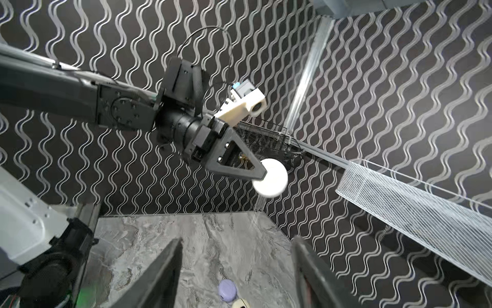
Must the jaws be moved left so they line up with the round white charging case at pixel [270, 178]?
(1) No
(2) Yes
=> (1) No
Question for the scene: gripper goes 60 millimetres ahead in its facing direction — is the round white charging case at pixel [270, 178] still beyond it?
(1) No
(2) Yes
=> (2) Yes
